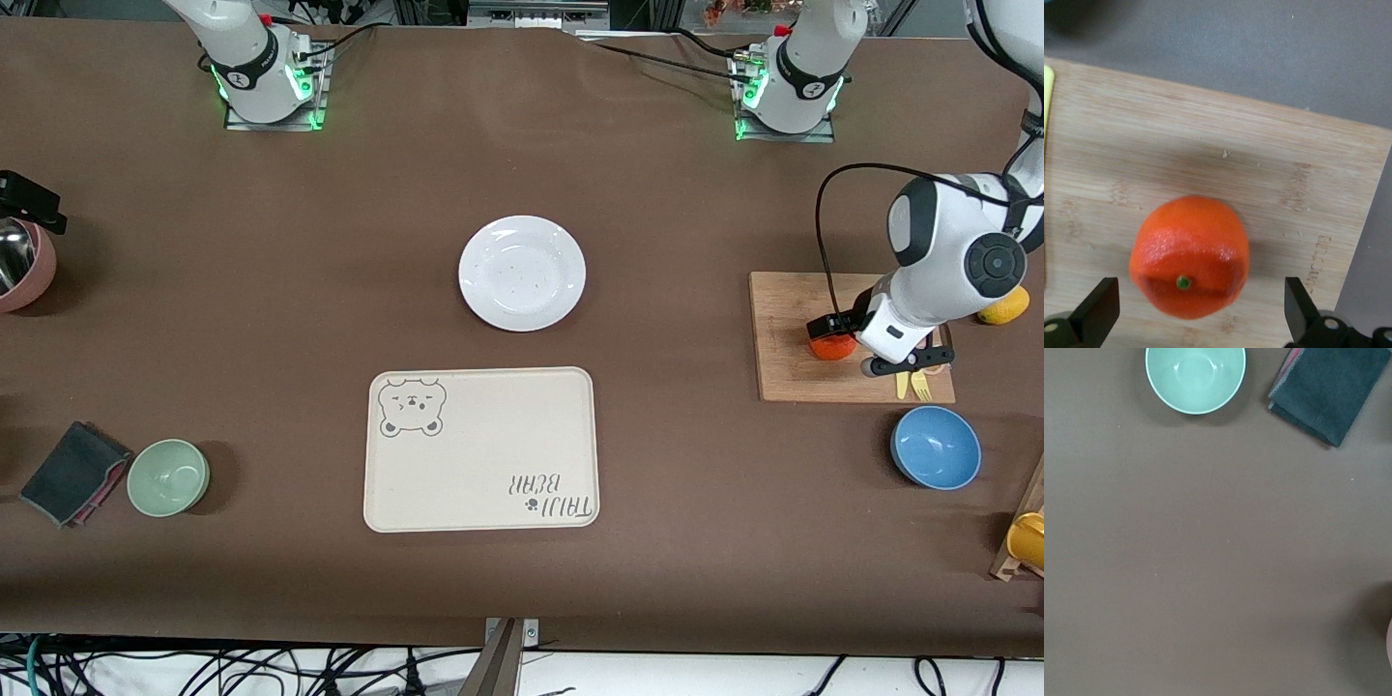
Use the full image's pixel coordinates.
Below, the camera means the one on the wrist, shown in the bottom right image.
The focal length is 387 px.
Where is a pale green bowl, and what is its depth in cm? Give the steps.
Location: (1194, 368)
Endpoints: (1146, 374), (1244, 374)
Size in the image = 1244 - 1146 = 98 px
Actual size: about 12.0 cm
Distance from the camera = focal length * actual size / size in the image = 387 * 12.0 / 98 = 47.4 cm
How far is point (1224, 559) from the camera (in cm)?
56.8
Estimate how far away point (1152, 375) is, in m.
0.478
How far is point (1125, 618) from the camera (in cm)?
58.7
